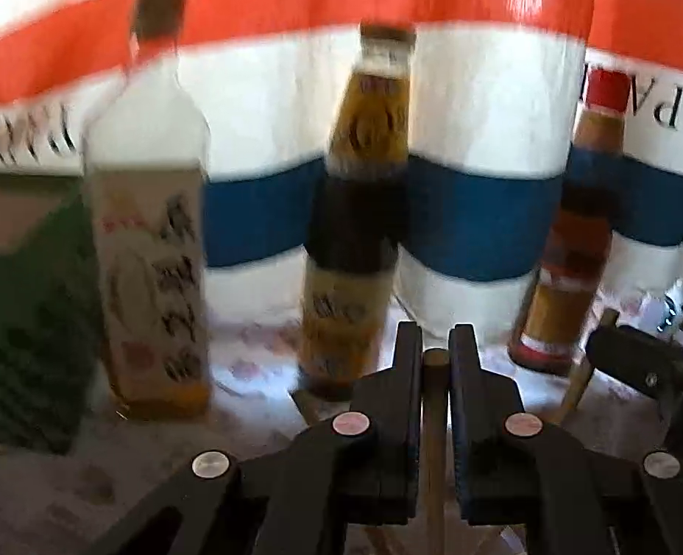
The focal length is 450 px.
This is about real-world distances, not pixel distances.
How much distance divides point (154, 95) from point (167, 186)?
0.153ft

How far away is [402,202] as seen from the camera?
263 mm

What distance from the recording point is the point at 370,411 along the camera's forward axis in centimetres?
9.0

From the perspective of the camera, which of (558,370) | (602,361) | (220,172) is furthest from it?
(558,370)

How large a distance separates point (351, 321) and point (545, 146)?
15.5 cm

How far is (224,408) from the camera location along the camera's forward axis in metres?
0.289

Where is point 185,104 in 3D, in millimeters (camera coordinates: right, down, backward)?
(-82, -83, -208)

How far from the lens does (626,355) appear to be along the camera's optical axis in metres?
0.143

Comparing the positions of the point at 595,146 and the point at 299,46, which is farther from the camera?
the point at 595,146

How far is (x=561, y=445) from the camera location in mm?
70

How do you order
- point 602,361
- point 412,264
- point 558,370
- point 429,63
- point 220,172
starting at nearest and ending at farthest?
point 602,361 → point 429,63 → point 220,172 → point 412,264 → point 558,370

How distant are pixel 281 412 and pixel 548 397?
0.204m

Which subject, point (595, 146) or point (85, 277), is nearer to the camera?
point (85, 277)

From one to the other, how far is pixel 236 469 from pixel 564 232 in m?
0.313

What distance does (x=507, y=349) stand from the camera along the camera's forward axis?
0.383 m

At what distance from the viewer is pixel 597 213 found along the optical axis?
0.305 metres

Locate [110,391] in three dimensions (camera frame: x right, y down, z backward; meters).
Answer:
(-0.157, 0.079, -0.271)

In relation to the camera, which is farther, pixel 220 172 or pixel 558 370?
pixel 558 370

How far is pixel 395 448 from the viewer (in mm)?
79

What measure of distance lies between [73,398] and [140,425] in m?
0.047

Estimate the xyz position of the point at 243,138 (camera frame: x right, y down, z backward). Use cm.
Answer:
(-5.9, -7.7, -24.8)

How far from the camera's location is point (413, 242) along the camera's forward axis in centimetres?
27.0

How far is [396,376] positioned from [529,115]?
173 mm
